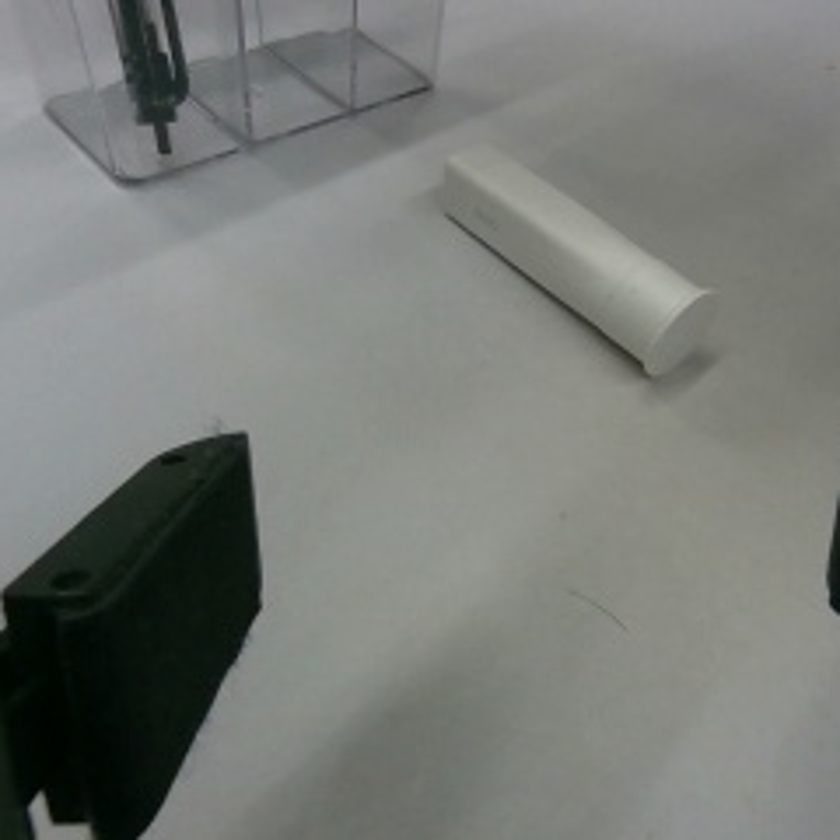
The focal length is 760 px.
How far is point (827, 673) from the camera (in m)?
0.158
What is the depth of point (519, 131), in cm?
28.1
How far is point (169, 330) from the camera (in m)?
0.193
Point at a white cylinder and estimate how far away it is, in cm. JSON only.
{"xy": [579, 257], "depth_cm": 20.4}
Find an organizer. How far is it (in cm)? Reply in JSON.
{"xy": [243, 96], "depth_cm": 23.3}
